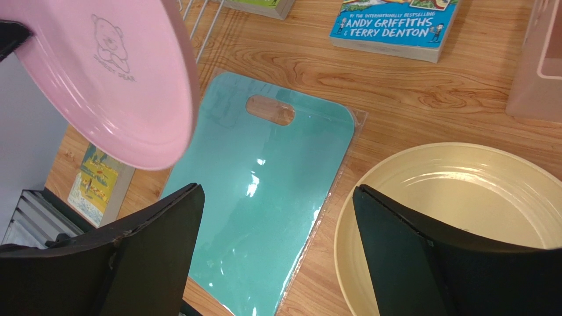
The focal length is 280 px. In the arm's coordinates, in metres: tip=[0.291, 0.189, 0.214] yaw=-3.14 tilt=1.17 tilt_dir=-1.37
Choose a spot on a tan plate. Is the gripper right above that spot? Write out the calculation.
Tan plate: at (467, 183)
Going straight down, the gripper lands at: (343, 207)
Error right in the image ≈ 0.113 m
Error up in the image ≈ 0.021 m
Image right, in the arm's axes = (cos(yaw), sin(yaw)) = (cos(-3.14), sin(-3.14)) = (-1.000, -0.002)
Image up, in the arm's axes = (-sin(yaw), cos(yaw)) = (0.002, -1.000)
Move = error right × image right + error up × image up = 0.113 × (-1.000, -0.002) + 0.021 × (0.002, -1.000) = (-0.113, -0.021) m
New position = tip + move = (0.291, 0.189) + (-0.113, -0.021) = (0.178, 0.168) m
Length of the move = √((-0.113)² + (-0.021)²) = 0.115 m
Lined up (within 0.02 m)? 0.115 ≥ 0.02, so no
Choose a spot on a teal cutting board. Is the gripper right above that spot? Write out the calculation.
Teal cutting board: at (262, 163)
Going straight down, the gripper lands at: (343, 207)
Error right in the image ≈ -0.118 m
Error up in the image ≈ 0.065 m
Image right, in the arm's axes = (cos(yaw), sin(yaw)) = (cos(-3.14), sin(-3.14)) = (-1.000, -0.002)
Image up, in the arm's axes = (-sin(yaw), cos(yaw)) = (0.002, -1.000)
Move = error right × image right + error up × image up = -0.118 × (-1.000, -0.002) + 0.065 × (0.002, -1.000) = (0.118, -0.065) m
New position = tip + move = (0.291, 0.189) + (0.118, -0.065) = (0.409, 0.124) m
Length of the move = √(0.118² + (-0.065)²) = 0.135 m
Lined up (within 0.02 m)? 0.135 ≥ 0.02, so no
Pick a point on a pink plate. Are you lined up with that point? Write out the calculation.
Pink plate: at (106, 56)
Going straight down, the gripper lands at: (343, 207)
Error right in the image ≈ -0.135 m
Error up in the image ≈ 0.107 m
Image right, in the arm's axes = (cos(yaw), sin(yaw)) = (cos(-3.14), sin(-3.14)) = (-1.000, -0.002)
Image up, in the arm's axes = (-sin(yaw), cos(yaw)) = (0.002, -1.000)
Move = error right × image right + error up × image up = -0.135 × (-1.000, -0.002) + 0.107 × (0.002, -1.000) = (0.135, -0.107) m
New position = tip + move = (0.291, 0.189) + (0.135, -0.107) = (0.426, 0.082) m
Length of the move = √(0.135² + (-0.107)²) = 0.172 m
Lined up (within 0.02 m)? 0.172 ≥ 0.02, so no
